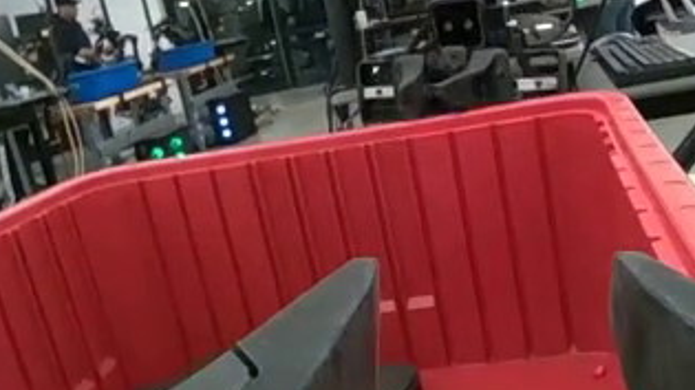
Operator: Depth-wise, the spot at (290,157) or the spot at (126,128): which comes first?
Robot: The spot at (290,157).
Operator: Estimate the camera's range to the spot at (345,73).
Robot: Around 52.8 inches.
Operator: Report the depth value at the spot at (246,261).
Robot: Around 23.7 inches.
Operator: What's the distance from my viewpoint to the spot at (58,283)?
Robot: Around 22.1 inches.
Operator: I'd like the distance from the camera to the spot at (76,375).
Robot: Around 22.4 inches.
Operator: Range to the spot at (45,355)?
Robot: Around 21.2 inches.
